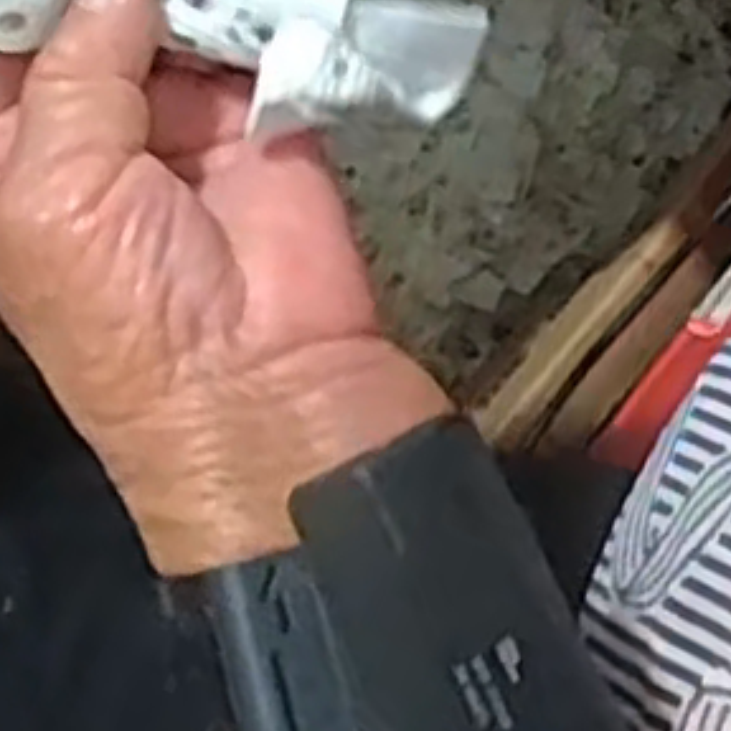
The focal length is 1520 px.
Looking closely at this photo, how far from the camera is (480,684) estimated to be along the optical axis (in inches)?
9.36

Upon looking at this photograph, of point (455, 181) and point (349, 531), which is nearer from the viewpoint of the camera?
point (349, 531)

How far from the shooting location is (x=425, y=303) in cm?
74.1

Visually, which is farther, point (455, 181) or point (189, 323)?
point (455, 181)

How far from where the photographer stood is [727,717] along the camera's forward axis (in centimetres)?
31.7

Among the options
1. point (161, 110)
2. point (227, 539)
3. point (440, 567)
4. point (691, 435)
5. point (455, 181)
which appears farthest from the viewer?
point (455, 181)

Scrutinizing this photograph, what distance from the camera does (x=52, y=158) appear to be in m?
0.279

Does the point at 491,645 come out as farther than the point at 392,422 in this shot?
No

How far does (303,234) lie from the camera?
0.297 m

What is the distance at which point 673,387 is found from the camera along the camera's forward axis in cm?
54.7

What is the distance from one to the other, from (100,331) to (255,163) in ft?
0.181

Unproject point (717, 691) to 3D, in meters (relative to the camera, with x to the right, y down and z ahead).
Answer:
(0.070, 0.064, 0.320)

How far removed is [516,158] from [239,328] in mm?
473

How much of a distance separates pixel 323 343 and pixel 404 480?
0.197 feet

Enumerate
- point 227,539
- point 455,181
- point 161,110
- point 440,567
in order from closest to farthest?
1. point 440,567
2. point 227,539
3. point 161,110
4. point 455,181

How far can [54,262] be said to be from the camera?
0.908ft

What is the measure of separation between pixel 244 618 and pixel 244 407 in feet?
0.121

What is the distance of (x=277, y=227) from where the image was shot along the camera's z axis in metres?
0.298

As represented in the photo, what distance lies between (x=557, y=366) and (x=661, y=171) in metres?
0.184

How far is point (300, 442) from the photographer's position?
280 millimetres

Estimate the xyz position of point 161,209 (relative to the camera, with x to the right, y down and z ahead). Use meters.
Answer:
(-0.039, -0.029, 0.283)

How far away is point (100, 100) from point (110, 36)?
1.3 cm

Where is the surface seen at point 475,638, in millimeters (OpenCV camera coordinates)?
(16, 40, 237)
